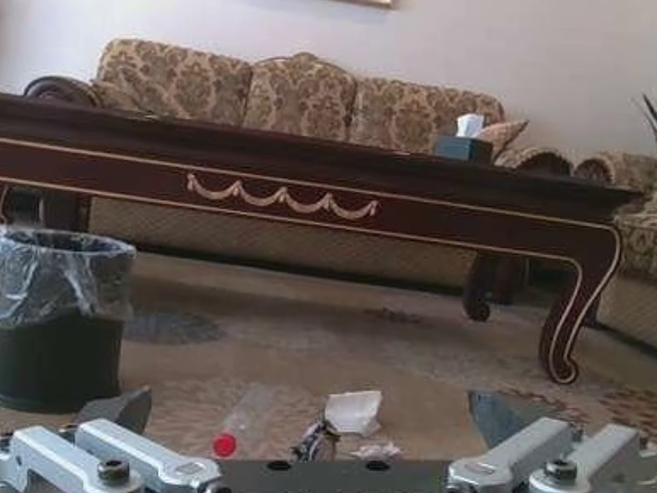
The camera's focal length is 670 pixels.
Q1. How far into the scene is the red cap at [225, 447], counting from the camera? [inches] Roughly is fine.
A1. 37

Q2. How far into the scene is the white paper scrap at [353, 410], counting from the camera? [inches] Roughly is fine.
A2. 46

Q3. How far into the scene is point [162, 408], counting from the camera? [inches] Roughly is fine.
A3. 44

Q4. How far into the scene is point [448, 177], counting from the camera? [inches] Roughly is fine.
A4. 63

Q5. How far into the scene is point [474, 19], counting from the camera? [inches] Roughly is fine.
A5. 143

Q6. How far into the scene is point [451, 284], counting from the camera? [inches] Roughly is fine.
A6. 111

